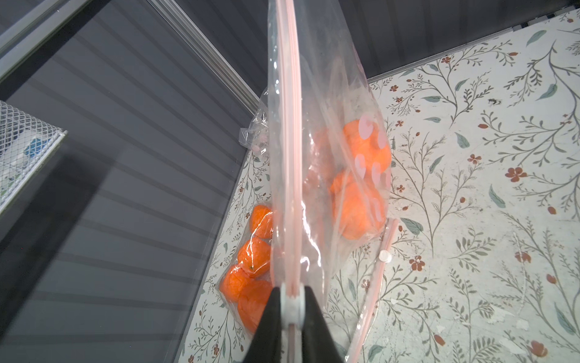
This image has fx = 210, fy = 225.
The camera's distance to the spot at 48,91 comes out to 34.9 cm.
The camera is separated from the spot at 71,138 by 36.7 cm.
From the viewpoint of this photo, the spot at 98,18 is 40.9 cm away.
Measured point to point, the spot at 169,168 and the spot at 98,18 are 30.2 cm apart.
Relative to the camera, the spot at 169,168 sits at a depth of 49.9 cm.
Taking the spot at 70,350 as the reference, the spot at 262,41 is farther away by 19.2 cm.
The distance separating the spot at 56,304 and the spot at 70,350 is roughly 7.8 cm.
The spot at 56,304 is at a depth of 33.6 cm.
